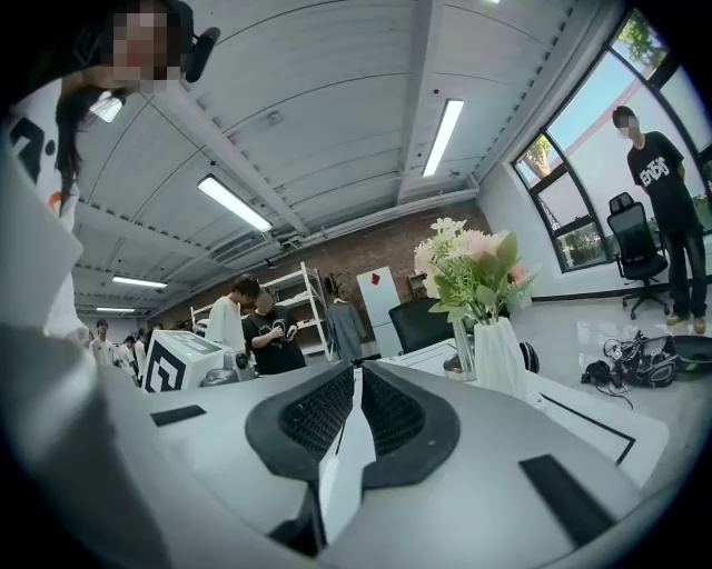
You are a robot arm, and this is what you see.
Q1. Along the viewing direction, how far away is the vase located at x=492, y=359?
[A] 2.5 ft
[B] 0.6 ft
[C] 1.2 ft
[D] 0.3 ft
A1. B

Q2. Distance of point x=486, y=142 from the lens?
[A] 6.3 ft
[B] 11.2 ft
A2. A

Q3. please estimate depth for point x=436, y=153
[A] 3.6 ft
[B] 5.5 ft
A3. B

